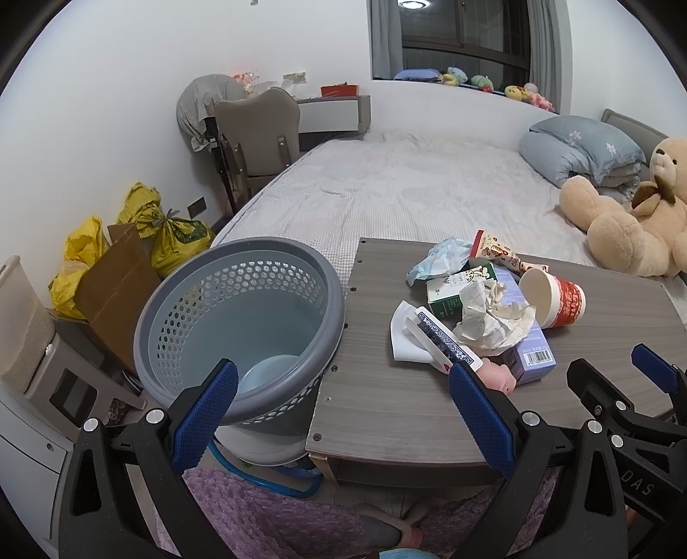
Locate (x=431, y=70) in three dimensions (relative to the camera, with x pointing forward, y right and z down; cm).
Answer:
(129.0, 60.8, -151.2)

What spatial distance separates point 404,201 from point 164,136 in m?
1.35

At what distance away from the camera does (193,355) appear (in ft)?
1.14

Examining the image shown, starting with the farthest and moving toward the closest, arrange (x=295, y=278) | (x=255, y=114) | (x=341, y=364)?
(x=255, y=114)
(x=295, y=278)
(x=341, y=364)

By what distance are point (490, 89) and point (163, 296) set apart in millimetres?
2218

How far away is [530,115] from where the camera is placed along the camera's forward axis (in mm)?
1174

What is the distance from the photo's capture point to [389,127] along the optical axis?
152.6 centimetres

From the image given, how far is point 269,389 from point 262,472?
0.56 m

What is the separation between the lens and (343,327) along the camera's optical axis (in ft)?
0.86

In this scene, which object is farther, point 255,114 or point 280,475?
point 255,114

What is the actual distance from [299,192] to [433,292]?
64.0 cm

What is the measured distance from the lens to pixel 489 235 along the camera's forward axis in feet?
1.00

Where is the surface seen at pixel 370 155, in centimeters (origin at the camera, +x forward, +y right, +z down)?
(108.9, 12.0, -60.4)

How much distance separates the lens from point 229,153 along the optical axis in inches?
48.35

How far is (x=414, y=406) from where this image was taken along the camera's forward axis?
0.21 m

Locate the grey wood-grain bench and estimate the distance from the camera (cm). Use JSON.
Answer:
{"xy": [387, 409], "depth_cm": 21.2}

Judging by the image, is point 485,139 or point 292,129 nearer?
point 292,129

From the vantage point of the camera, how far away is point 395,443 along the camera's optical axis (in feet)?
0.62
